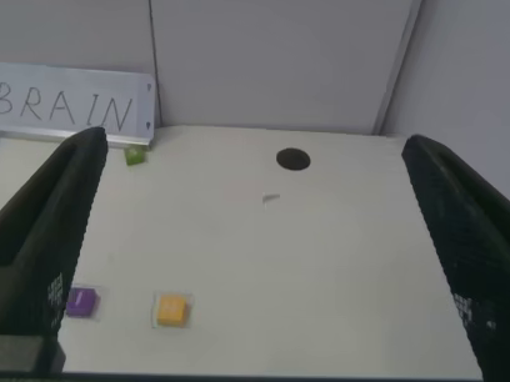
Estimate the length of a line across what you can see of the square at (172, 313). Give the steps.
Real span ≈ 3.5 cm
Endpoints: (172, 295), (172, 326)
Apparent span = 326 − 295 = 31 px
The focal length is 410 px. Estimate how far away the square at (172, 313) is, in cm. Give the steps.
Depth = focal length × real span / apparent span = 410 × 3.5 / 31 = 46.3 cm
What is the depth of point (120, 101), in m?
0.70
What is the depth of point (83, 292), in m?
0.49
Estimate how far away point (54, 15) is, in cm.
64.8
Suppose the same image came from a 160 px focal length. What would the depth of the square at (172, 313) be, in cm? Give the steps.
Depth = focal length × real span / apparent span = 160 × 3.5 / 31 = 18.1 cm
